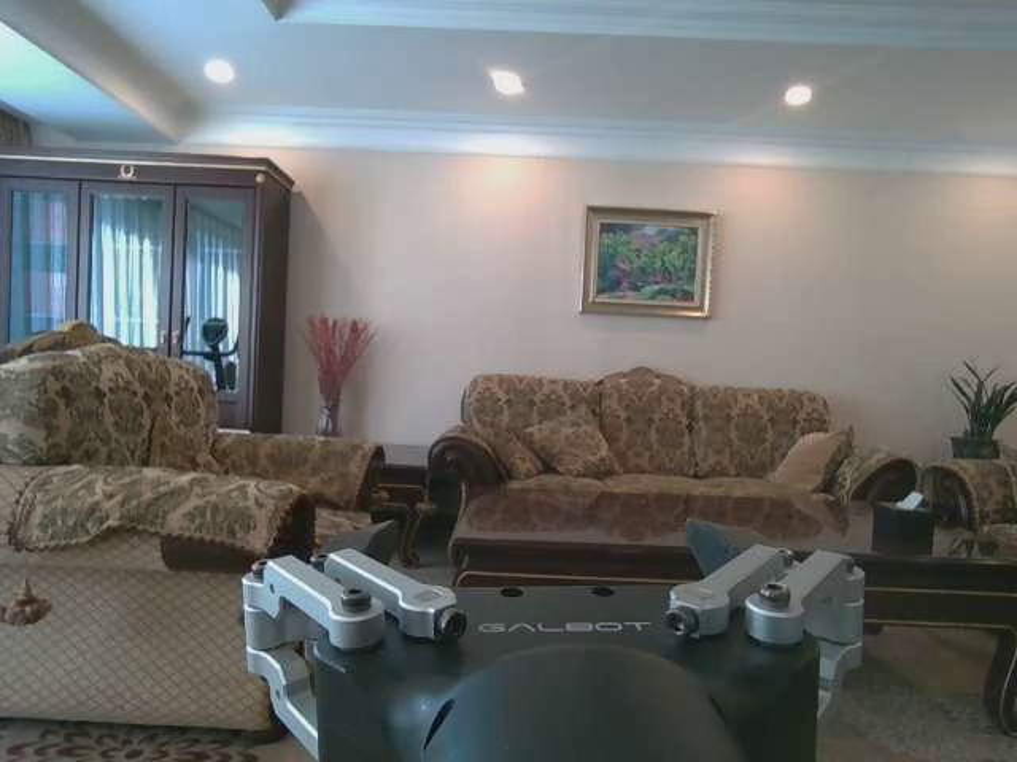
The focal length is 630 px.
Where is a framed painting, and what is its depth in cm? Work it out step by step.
Location: (647, 261)
Edge pixels: (585, 259), (710, 265)
Apparent size = sqrt((710 - 585)**2 + (265 - 259)**2) = 125 px
Physical size ~ 76.8 cm
Distance = focal length * physical size / apparent size = 630 * 76.8 / 125 = 387.1 cm
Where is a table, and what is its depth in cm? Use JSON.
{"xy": [636, 531], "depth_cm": 189.2}
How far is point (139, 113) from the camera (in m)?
3.43
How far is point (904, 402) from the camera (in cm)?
385.5
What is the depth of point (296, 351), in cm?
384.7
